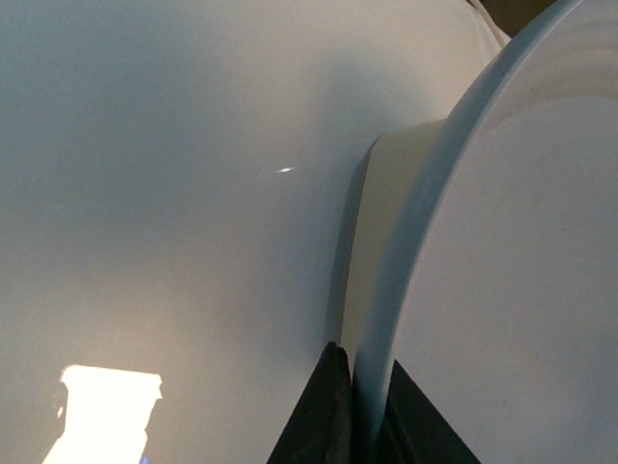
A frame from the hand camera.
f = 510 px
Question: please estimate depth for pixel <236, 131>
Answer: 40.7 cm

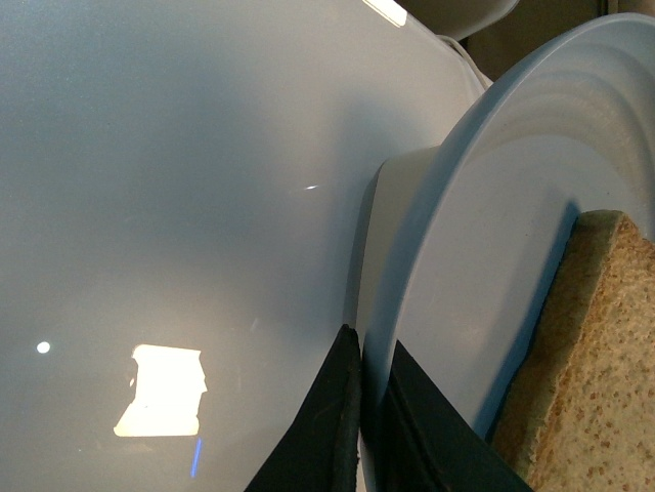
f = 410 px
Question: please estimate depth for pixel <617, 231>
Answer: 14.7 cm

